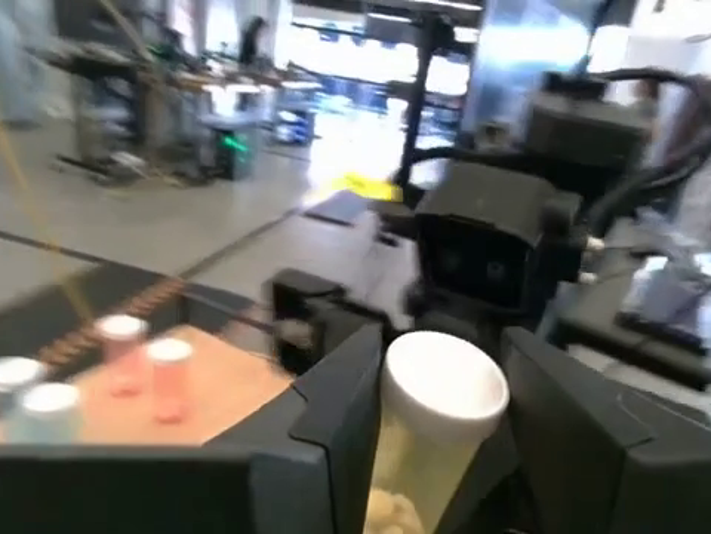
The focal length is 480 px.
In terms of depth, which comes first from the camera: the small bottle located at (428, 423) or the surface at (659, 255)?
The small bottle located at (428, 423)
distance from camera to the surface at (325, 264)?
314.3 cm
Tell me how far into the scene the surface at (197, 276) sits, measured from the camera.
277.3 cm
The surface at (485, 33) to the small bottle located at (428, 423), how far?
86.8 cm
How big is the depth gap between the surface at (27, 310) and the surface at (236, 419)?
184.7 cm
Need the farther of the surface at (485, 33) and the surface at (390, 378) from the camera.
The surface at (485, 33)
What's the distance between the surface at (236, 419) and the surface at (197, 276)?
250.5 cm
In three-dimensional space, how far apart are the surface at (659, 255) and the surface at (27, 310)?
249.1 cm
